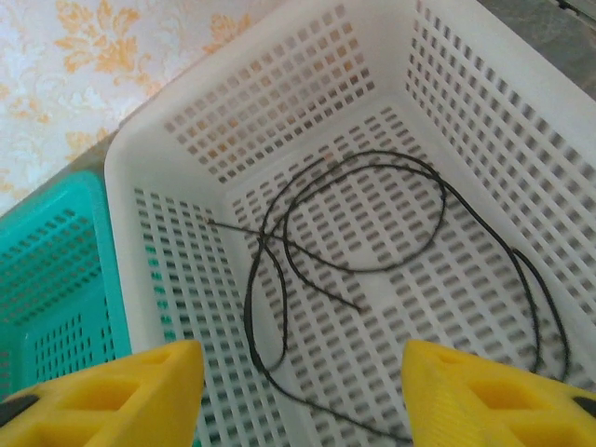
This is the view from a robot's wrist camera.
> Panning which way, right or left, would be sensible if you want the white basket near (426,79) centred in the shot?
right
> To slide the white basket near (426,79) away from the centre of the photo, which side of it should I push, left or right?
left
